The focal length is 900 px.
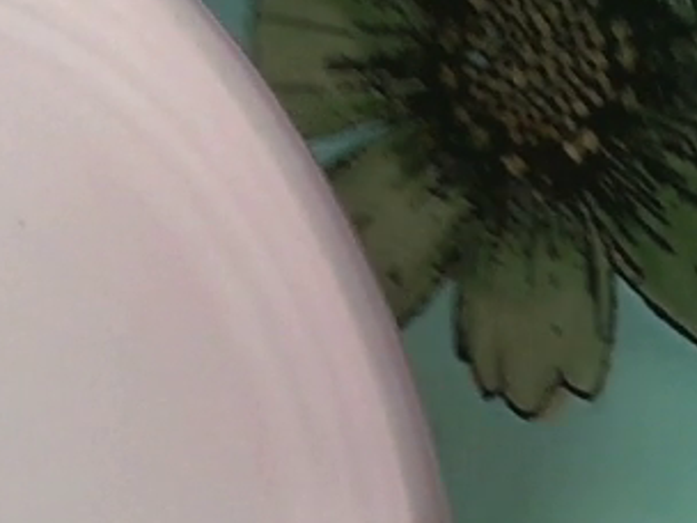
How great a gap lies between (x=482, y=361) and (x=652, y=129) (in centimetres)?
4.3

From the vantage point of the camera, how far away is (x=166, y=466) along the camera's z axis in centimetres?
13.1

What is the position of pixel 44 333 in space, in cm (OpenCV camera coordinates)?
(-4.4, 1.1, 13.6)

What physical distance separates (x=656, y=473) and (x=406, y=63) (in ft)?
0.235

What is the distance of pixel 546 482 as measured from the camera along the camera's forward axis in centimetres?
13.0

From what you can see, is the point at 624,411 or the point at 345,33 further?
the point at 345,33

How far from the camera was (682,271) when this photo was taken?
0.118 metres

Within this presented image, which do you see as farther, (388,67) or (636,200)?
(388,67)

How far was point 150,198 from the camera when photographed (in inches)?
5.06

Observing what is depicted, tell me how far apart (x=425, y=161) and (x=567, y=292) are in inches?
1.20

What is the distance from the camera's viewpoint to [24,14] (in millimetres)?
128

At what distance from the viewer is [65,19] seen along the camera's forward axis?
12.5cm

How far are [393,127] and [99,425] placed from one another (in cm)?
6.3

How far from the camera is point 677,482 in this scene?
0.388ft

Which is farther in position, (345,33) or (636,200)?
(345,33)

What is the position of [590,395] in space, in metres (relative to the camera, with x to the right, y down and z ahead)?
(0.035, 0.019, 0.126)

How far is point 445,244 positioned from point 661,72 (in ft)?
0.138

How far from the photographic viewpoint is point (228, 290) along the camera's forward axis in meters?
0.127

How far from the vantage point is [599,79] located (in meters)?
0.121

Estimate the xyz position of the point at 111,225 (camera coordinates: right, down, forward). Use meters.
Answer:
(-0.033, -0.005, 0.131)
